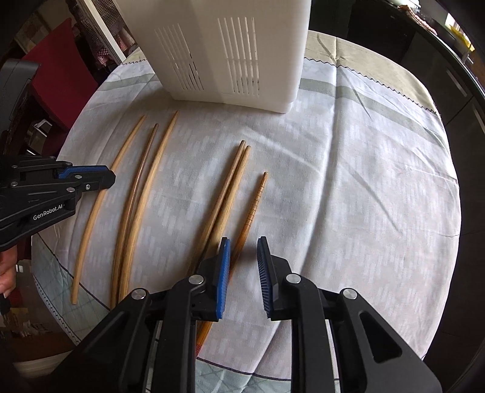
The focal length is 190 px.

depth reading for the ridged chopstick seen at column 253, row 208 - 13.5 cm.
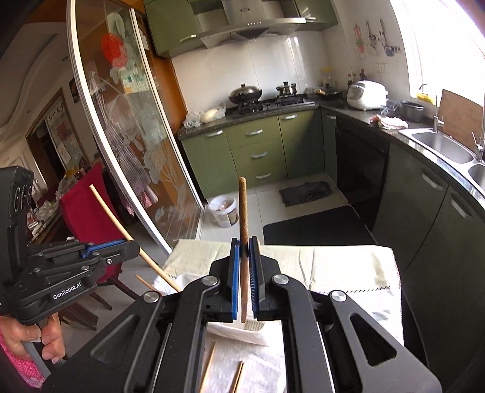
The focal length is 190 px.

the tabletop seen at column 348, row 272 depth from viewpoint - 32.9 cm.
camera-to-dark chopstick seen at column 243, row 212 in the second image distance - 13.4 cm.
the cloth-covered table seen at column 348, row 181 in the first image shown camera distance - 13.4 cm.
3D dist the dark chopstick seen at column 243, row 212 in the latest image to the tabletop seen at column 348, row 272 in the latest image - 33.4 cm.
